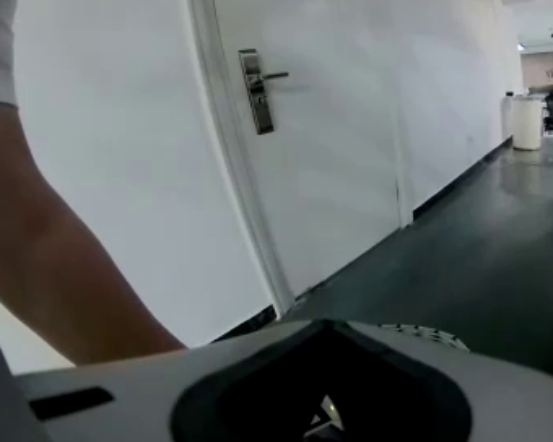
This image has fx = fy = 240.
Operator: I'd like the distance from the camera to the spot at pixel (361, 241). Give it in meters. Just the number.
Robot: 1.330
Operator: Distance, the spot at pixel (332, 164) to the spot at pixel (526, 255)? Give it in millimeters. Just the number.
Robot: 1136
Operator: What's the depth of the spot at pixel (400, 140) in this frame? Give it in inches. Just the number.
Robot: 51.4
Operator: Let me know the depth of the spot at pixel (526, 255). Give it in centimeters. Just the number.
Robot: 83.9
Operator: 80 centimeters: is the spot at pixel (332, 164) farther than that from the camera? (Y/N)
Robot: Y.
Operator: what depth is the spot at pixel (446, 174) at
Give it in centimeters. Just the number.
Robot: 166.7
